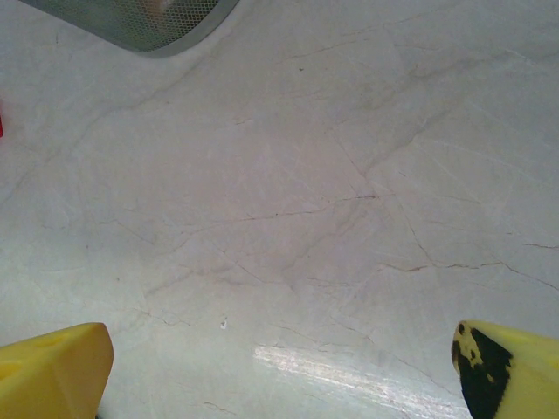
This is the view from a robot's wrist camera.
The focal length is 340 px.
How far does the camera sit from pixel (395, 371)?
Roughly 21.9 centimetres
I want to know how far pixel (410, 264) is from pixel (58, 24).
Roughly 48.4 centimetres
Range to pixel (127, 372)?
Roughly 33.6 centimetres
